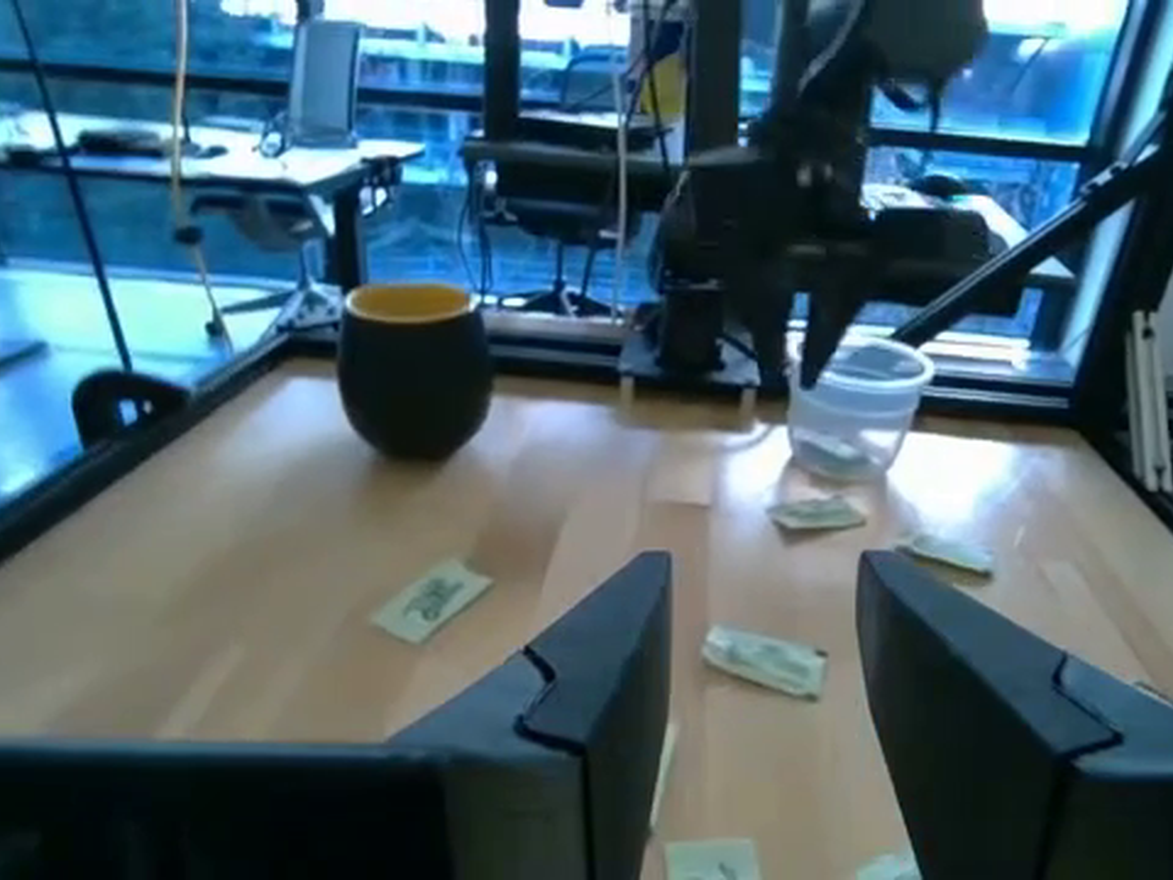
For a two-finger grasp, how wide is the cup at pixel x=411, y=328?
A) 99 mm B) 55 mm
A) 99 mm
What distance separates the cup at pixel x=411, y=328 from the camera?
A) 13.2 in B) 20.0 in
B) 20.0 in
